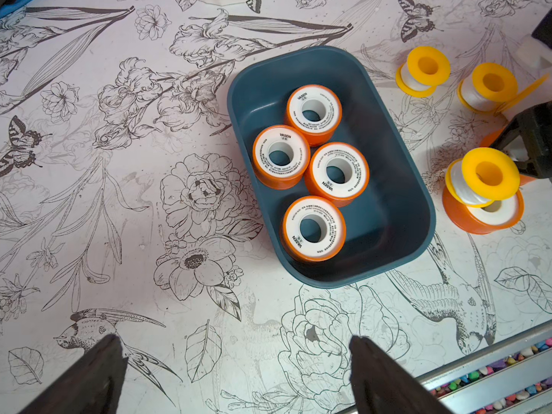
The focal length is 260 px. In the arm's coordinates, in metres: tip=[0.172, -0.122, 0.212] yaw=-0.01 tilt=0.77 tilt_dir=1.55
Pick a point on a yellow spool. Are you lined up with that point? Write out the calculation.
Yellow spool: at (426, 66)
Spot straight below the gripper: (237, 310)
Offset right in the image ≈ 0.263 m
Offset up in the image ≈ 0.298 m
Image right, in the arm's axes = (cos(yaw), sin(yaw)) = (cos(-0.01), sin(-0.01)) = (1.000, -0.010)
Image up, in the arm's axes = (-sin(yaw), cos(yaw)) = (0.010, 1.000)
Move = offset right · image right + offset up · image up = 0.263 · (1.000, -0.010) + 0.298 · (0.010, 1.000) = (0.266, 0.295) m
Goal = tip + move = (0.172, -0.122) + (0.266, 0.295) = (0.438, 0.173) m
Length of the move = √(0.266² + 0.295²) = 0.397 m
Lined up (within 0.02 m)? 0.397 ≥ 0.02, so no
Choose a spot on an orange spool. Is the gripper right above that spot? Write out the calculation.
Orange spool: at (314, 98)
Spot straight below the gripper: (237, 310)
Offset right in the image ≈ 0.101 m
Offset up in the image ≈ 0.243 m
Image right, in the arm's axes = (cos(yaw), sin(yaw)) = (cos(-0.01), sin(-0.01)) = (1.000, -0.010)
Image up, in the arm's axes = (-sin(yaw), cos(yaw)) = (0.010, 1.000)
Move = offset right · image right + offset up · image up = 0.101 · (1.000, -0.010) + 0.243 · (0.010, 1.000) = (0.103, 0.242) m
Goal = tip + move = (0.172, -0.122) + (0.103, 0.242) = (0.275, 0.120) m
Length of the move = √(0.103² + 0.242²) = 0.263 m
Lined up (within 0.02 m)? 0.263 ≥ 0.02, so no
